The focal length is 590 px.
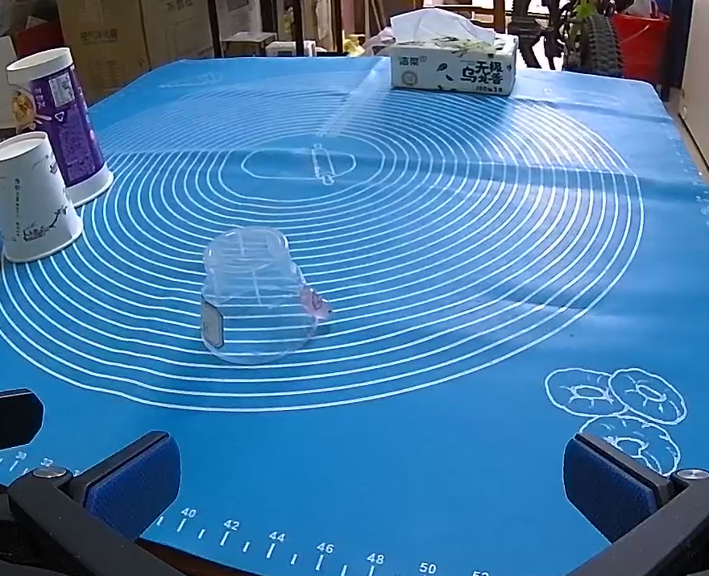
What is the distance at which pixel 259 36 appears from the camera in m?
1.084

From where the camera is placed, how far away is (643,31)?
1811 mm

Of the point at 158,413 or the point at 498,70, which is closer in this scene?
the point at 158,413

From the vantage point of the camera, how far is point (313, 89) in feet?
2.140

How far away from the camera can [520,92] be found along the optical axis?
2.048ft

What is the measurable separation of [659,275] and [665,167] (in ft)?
0.583

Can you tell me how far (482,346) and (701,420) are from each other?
11.6 cm

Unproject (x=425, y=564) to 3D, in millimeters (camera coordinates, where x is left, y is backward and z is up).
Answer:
(-25, -202, -100)

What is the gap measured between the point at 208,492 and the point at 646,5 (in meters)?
2.232

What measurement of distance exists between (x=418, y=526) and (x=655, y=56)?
2.143 m

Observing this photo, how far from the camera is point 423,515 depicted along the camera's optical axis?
0.720 feet

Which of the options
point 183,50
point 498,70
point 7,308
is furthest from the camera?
point 183,50

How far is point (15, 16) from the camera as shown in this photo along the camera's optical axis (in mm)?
1045

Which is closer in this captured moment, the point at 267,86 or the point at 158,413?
the point at 158,413

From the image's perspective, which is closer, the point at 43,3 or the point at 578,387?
the point at 578,387

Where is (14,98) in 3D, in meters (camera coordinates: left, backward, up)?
(0.270, -0.408, 0.151)

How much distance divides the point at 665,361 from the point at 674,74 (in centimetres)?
198.1

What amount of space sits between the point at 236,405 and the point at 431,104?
1.395ft

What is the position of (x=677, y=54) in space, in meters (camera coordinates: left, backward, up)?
(-1.118, -1.779, 0.826)

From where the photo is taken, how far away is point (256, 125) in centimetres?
57.4

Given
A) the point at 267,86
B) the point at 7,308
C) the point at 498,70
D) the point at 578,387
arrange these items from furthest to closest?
the point at 267,86, the point at 498,70, the point at 7,308, the point at 578,387

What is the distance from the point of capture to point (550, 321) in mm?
309

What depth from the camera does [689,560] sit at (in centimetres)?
6.8
